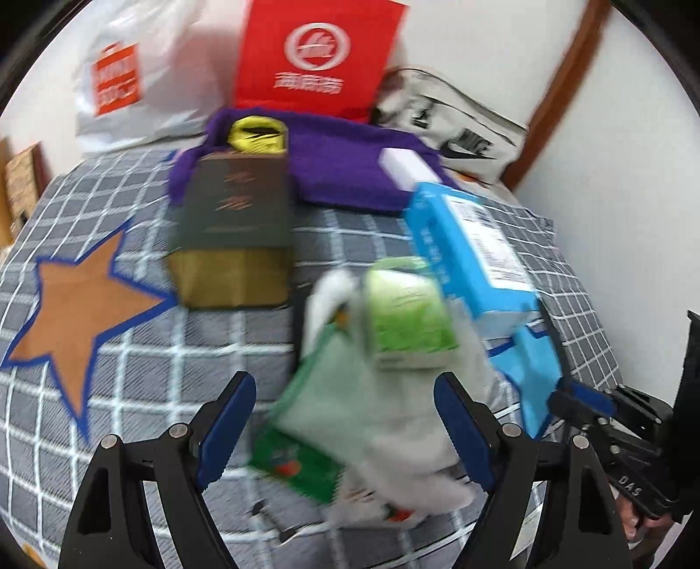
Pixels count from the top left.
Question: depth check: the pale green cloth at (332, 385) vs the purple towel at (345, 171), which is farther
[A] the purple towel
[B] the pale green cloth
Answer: [A] the purple towel

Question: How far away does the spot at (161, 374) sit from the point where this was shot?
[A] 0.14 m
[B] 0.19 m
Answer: [A] 0.14 m

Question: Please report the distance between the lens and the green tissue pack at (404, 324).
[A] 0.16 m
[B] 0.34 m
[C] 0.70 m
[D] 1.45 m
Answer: [A] 0.16 m

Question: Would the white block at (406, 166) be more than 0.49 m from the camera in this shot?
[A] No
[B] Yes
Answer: [A] No

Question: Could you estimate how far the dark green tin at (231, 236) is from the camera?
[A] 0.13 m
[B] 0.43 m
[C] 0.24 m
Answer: [A] 0.13 m

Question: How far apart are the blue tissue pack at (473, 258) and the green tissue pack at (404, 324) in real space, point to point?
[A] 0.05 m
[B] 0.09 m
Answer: [B] 0.09 m

